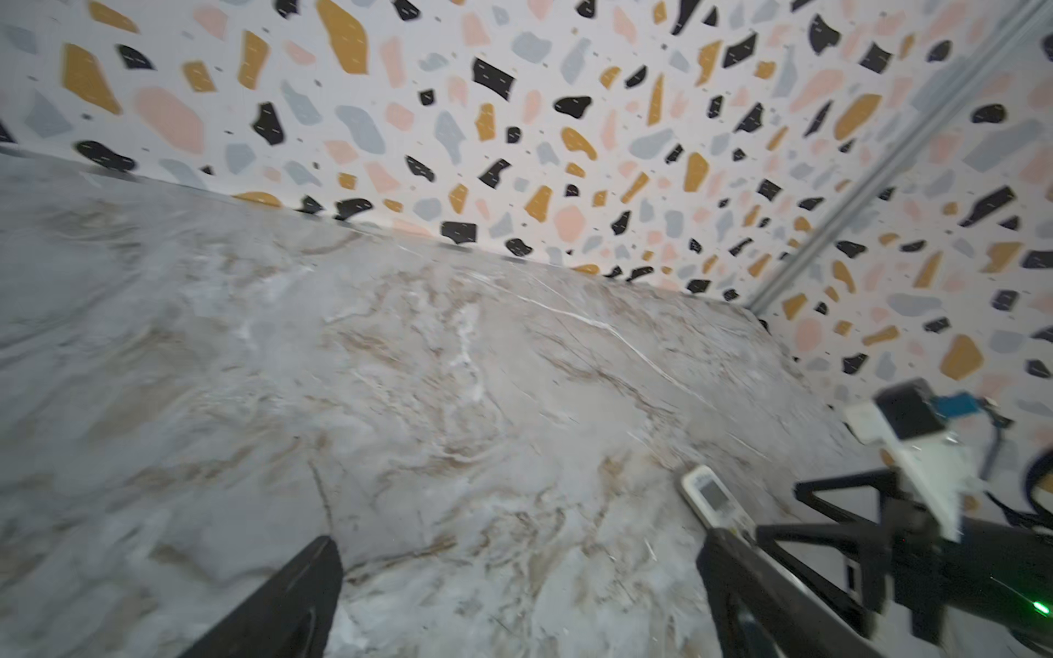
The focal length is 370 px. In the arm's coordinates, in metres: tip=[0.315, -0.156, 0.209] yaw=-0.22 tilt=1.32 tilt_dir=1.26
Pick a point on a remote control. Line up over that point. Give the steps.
Remote control: pixel (712, 500)
Going straight down, the gripper lands: below the picture
Offset right in the picture ≈ 0.276 m
Offset up in the picture ≈ 0.141 m
Picture right, in the arm's axes = (cos(yaw), sin(yaw)) = (cos(-0.22), sin(-0.22)) = (0.976, -0.218)
Picture up, in the arm's axes = (-sin(yaw), cos(yaw)) = (0.218, 0.976)
Move = offset right × picture right + offset up × picture up = 0.276 × (0.976, -0.218) + 0.141 × (0.218, 0.976) = (0.300, 0.077) m
New position = tip + move = (0.315, -0.156) + (0.300, 0.077) = (0.615, -0.079) m
Length of the move = √(0.300² + 0.077²) = 0.310 m
Lined up already (within 0.02 m)? 0.310 ≥ 0.02, so no
